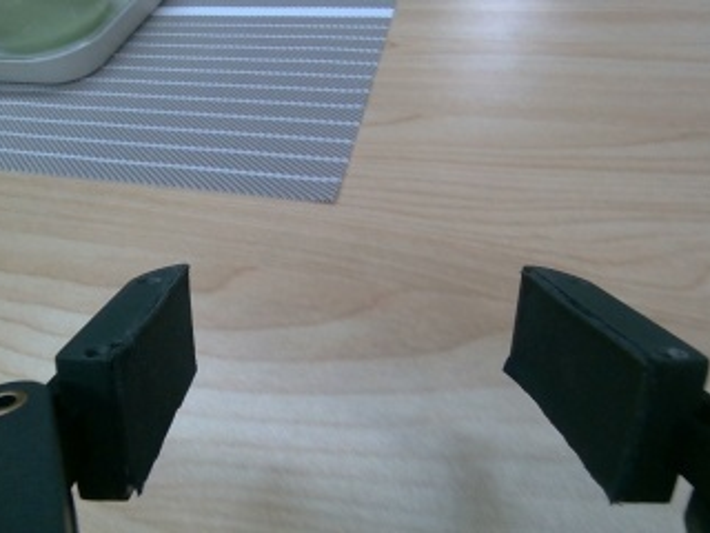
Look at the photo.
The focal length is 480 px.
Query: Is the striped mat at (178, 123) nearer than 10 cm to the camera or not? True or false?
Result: false
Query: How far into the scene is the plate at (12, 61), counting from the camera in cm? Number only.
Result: 24.0
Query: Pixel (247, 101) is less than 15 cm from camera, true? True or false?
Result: false
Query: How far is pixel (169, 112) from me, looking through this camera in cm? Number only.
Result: 23.3
